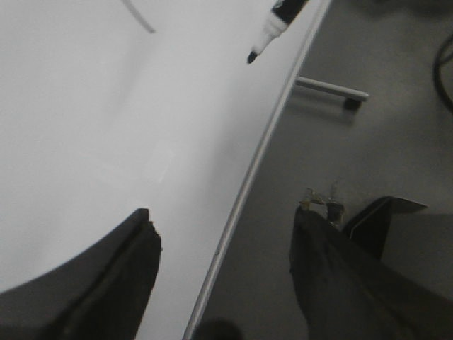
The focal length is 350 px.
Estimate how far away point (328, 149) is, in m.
1.177
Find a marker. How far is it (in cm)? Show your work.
Position in the image: (280, 23)
Opposite edges: (265, 22), (280, 34)
Span in pixels = √((280 − 265)² + (34 − 22)²) = 19 px
Physical span ≈ 1.1 cm
Depth = focal length × physical span ÷ span in pixels = 350 × 1.1 ÷ 19 = 20.3 cm
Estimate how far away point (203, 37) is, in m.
0.400
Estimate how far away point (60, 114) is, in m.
0.299
